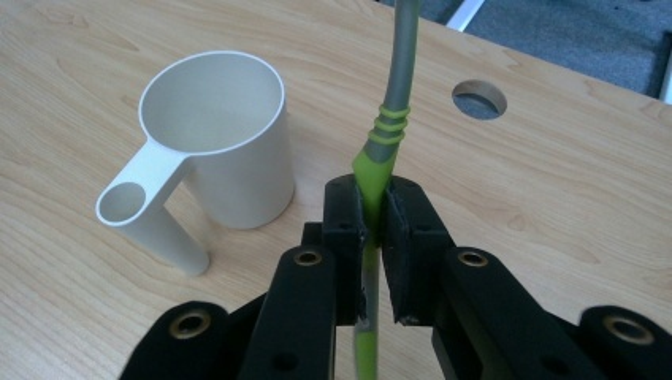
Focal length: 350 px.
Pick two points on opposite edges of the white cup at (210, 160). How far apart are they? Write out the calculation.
Physical size: about 12.4 cm
Edge pixels: (168, 260), (254, 58)
Size in pixels = sqrt((254 - 168)^2 + (260 - 58)^2) = 220 px
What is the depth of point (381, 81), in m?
0.325
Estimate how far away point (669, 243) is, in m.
0.246
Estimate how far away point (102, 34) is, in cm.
35.3
